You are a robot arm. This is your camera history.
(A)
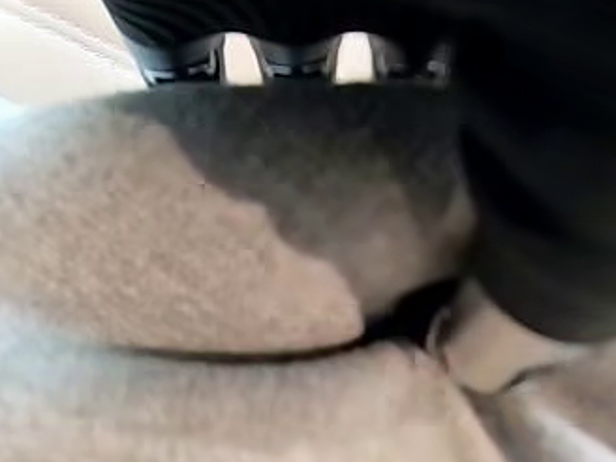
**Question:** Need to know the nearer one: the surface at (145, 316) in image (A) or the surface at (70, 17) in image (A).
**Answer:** surface at (145, 316) in image (A)

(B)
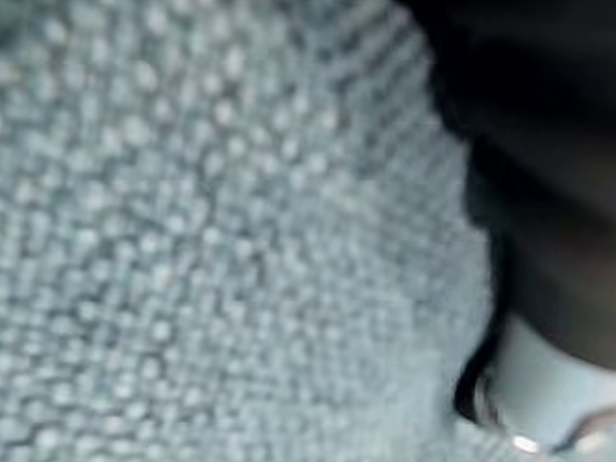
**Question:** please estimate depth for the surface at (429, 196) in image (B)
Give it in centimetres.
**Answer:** 7.8

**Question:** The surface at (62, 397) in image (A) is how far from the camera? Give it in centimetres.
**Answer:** 8.8

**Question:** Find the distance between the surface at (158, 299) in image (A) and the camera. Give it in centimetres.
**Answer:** 9.0

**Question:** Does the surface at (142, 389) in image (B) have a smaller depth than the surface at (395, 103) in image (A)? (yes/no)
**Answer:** yes

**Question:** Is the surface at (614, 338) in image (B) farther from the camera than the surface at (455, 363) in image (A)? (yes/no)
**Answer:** no

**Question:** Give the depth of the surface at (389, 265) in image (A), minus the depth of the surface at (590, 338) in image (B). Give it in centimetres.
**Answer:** 2.1

